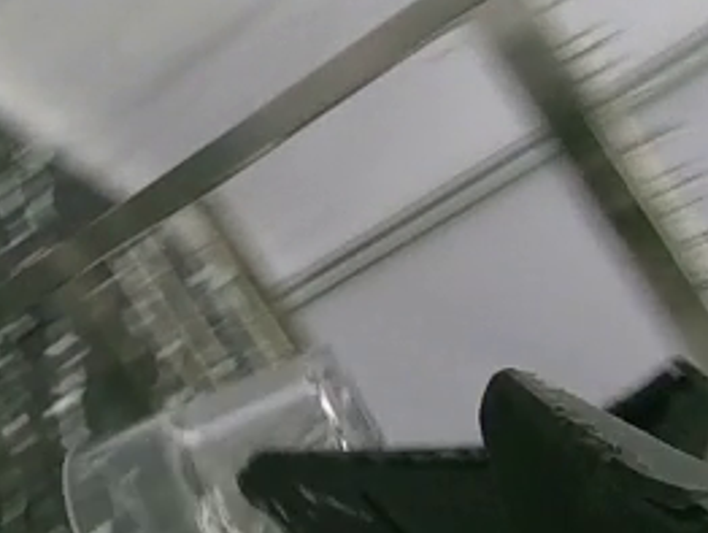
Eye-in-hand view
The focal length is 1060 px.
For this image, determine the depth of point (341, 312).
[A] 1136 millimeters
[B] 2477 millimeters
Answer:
[A] 1136 millimeters
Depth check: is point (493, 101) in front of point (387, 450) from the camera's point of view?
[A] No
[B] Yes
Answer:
[A] No
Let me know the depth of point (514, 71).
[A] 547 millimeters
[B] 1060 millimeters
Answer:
[A] 547 millimeters
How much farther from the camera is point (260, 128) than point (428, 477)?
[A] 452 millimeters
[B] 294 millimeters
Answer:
[B] 294 millimeters
